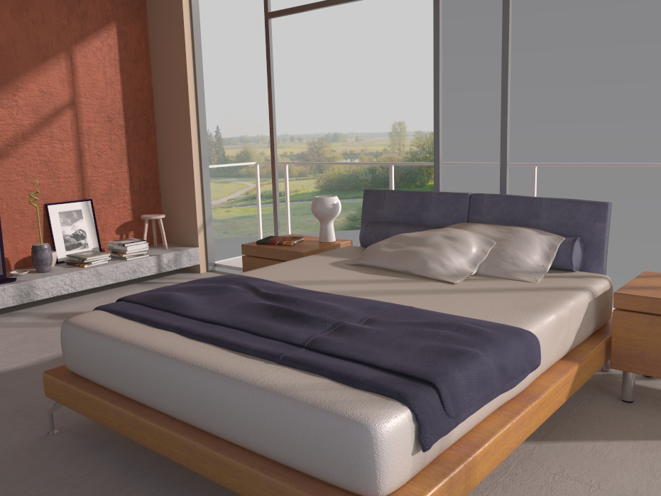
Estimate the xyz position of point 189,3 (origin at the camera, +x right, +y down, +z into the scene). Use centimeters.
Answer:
(-135, -236, 601)

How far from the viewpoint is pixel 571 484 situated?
2456 millimetres

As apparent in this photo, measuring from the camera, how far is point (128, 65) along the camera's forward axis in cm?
621

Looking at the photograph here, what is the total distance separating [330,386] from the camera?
79.6 inches

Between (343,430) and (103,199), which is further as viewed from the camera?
(103,199)

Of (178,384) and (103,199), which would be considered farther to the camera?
(103,199)

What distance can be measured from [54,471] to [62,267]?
325cm

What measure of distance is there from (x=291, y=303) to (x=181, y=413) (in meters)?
0.74

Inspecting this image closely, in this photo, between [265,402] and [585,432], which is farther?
[585,432]

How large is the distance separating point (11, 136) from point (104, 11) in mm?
1537

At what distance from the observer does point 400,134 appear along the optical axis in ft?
78.5

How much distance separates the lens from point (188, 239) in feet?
21.2

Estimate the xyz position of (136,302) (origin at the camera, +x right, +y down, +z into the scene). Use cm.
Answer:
(-95, 26, 306)

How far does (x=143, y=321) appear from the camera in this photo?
276cm

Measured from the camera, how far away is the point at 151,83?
6.43 m

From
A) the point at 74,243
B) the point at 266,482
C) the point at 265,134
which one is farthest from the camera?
the point at 265,134

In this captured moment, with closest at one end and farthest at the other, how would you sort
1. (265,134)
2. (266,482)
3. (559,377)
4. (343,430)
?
(343,430)
(266,482)
(559,377)
(265,134)

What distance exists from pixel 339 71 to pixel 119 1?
57.9 feet

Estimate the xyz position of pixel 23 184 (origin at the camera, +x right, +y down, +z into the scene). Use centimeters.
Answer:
(-272, -56, 552)

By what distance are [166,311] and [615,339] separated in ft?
7.09

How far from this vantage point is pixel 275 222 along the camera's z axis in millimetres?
5805

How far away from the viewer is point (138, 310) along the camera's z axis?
115 inches

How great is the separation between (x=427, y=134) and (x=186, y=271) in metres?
18.9
